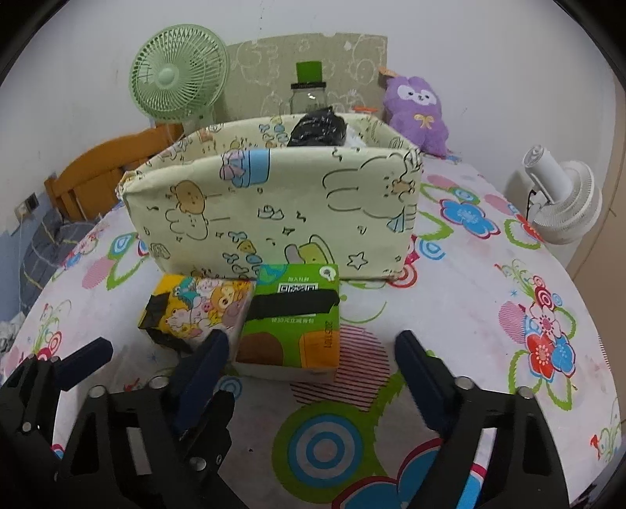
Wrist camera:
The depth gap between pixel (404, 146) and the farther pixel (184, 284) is 1.1 inches.
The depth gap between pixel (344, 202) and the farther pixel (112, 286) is 2.2 inches.
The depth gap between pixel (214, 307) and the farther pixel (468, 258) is 2.1 inches.
